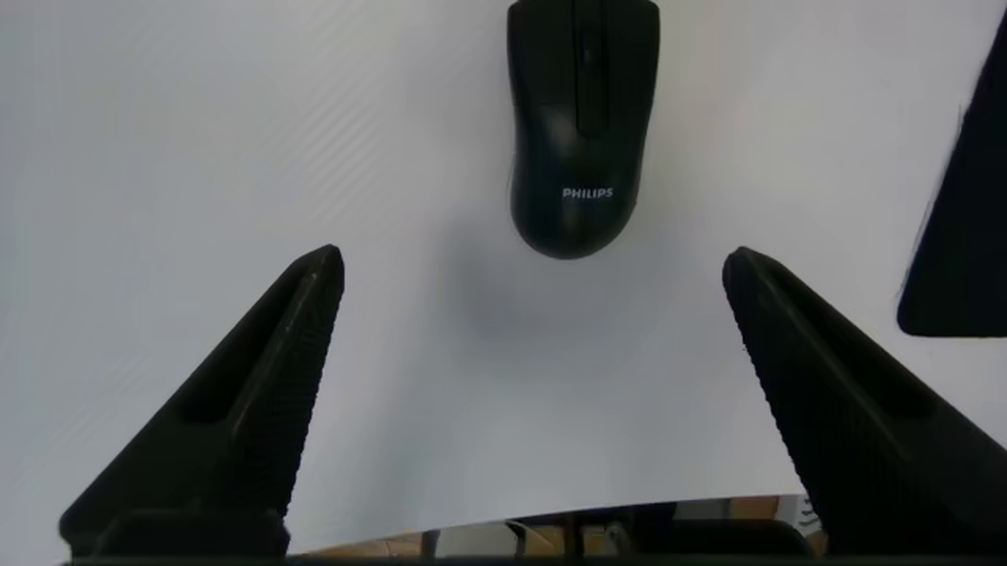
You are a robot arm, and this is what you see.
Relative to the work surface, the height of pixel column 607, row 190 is four centimetres.
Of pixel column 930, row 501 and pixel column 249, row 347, pixel column 249, row 347 is lower.
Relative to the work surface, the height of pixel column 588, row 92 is three centimetres.
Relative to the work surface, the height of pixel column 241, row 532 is eighteen centimetres.
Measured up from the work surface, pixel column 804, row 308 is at fifteen centimetres.
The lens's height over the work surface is twenty-three centimetres.
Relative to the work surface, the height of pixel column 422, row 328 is zero centimetres.
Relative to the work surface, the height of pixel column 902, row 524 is eighteen centimetres.
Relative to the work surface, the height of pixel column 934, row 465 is eighteen centimetres.
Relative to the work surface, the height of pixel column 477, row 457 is zero centimetres.
